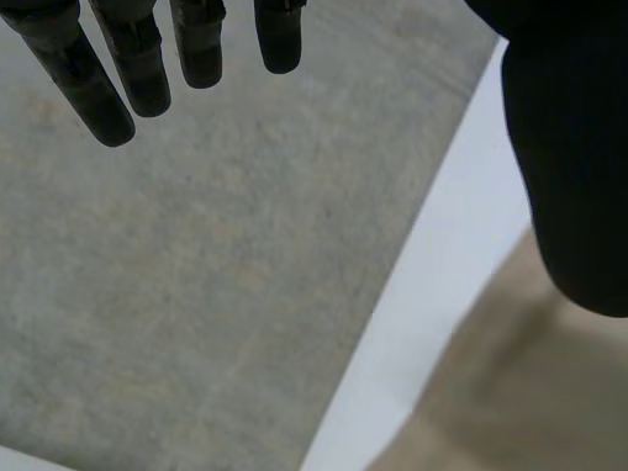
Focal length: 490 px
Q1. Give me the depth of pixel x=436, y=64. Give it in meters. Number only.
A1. 0.580

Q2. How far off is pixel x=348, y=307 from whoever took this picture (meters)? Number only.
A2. 0.587

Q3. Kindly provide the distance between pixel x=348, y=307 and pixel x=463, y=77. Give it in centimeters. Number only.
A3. 30.8

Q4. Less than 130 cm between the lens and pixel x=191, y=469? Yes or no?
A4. Yes

